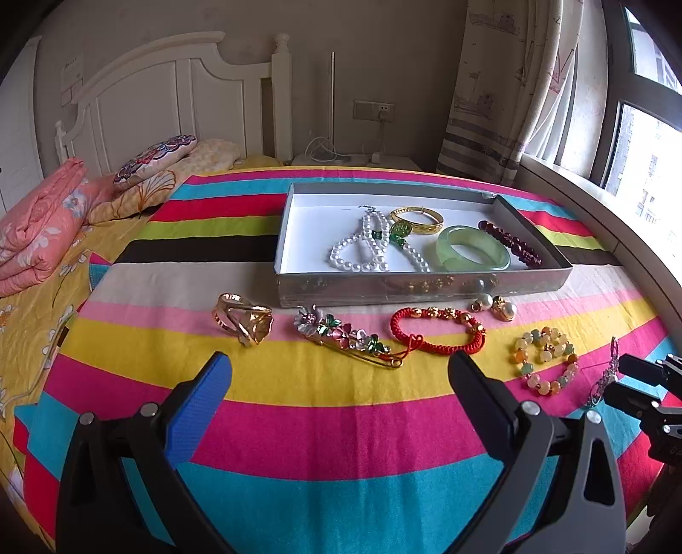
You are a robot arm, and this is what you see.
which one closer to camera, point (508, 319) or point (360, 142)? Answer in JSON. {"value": "point (508, 319)"}
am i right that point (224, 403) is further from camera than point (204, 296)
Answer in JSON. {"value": false}
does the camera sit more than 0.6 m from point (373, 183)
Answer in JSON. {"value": false}
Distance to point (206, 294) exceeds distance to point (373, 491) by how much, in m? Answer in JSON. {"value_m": 0.099}
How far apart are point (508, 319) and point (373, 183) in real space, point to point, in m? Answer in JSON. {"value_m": 0.221}
